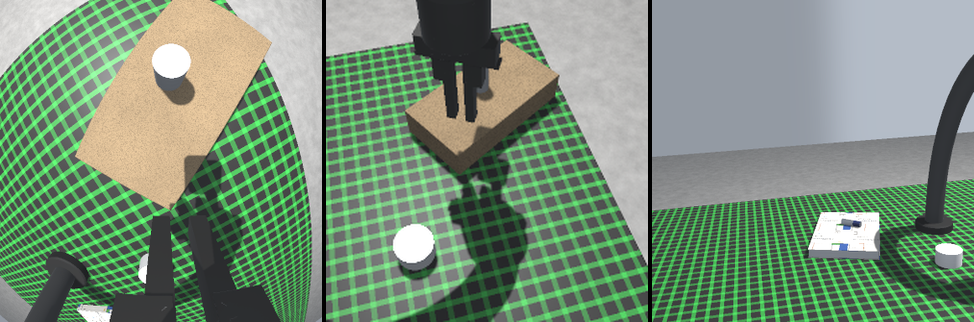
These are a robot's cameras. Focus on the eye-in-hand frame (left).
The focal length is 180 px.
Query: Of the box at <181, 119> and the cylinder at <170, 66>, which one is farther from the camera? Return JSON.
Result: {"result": "box"}
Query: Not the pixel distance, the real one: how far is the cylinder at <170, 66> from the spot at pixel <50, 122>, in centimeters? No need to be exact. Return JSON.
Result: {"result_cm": 20}
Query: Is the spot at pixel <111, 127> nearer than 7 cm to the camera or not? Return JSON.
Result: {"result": false}
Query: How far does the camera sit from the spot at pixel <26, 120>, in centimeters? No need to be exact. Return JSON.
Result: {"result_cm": 22}
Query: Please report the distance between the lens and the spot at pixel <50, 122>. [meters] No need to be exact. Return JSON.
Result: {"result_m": 0.22}
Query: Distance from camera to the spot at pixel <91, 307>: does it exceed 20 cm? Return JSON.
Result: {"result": true}
